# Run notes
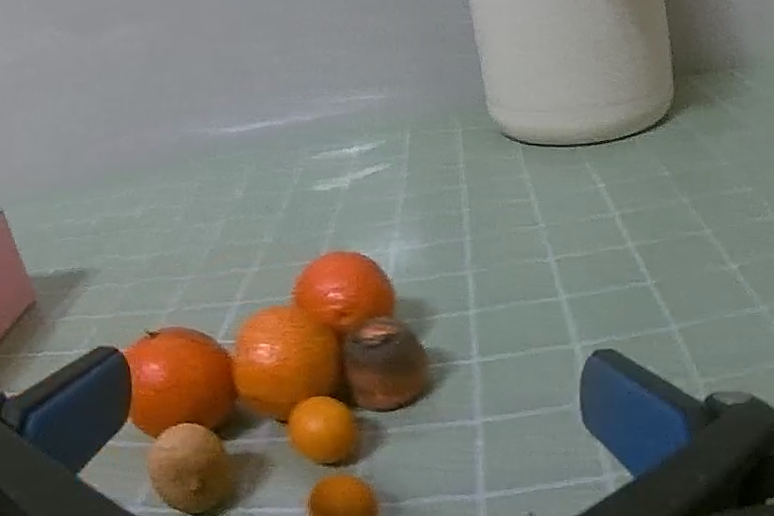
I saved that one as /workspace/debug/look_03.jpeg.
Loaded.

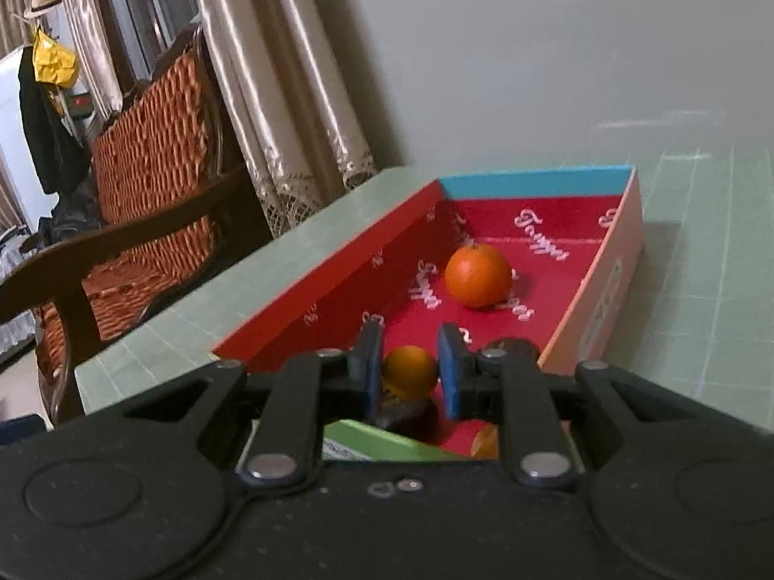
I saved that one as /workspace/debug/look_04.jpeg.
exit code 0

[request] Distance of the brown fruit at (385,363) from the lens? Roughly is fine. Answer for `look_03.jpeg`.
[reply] around 0.22 m
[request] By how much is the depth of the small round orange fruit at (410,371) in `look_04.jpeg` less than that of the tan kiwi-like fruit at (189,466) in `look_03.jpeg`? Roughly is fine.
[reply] 0.06 m
